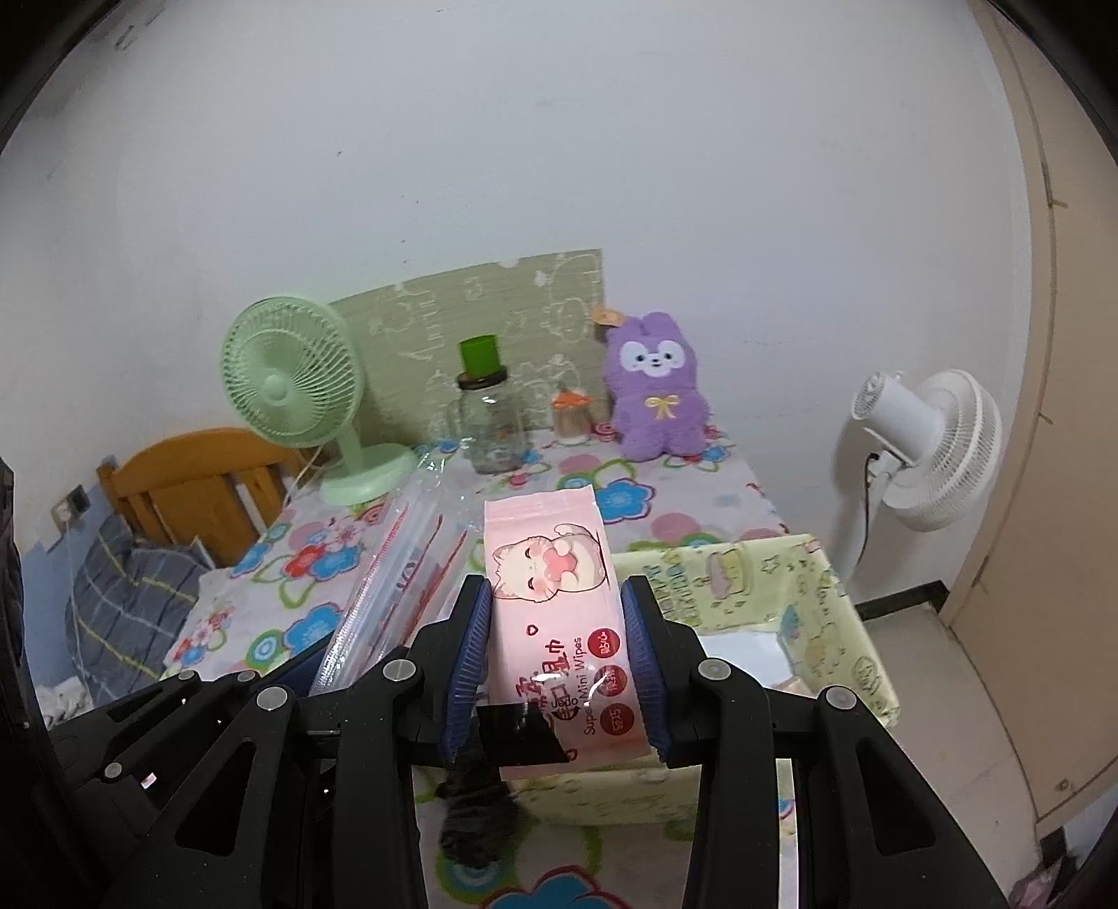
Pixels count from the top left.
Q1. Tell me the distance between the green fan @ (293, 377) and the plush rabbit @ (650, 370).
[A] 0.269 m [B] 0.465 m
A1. B

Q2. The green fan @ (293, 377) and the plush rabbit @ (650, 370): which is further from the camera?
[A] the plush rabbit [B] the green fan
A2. A

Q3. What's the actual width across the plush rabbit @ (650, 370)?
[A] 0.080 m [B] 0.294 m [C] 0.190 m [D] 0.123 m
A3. D

